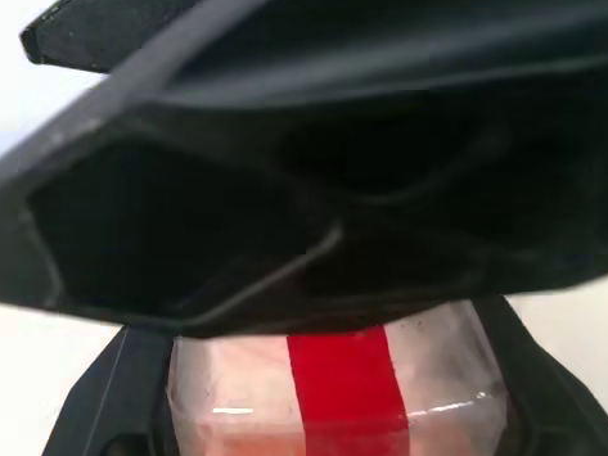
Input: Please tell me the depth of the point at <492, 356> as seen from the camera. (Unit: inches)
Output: 2.7 inches
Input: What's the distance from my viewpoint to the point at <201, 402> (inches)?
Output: 2.4 inches
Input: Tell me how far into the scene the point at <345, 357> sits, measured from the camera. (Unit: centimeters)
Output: 6.6 centimeters
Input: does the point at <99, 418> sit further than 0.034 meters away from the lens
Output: Yep
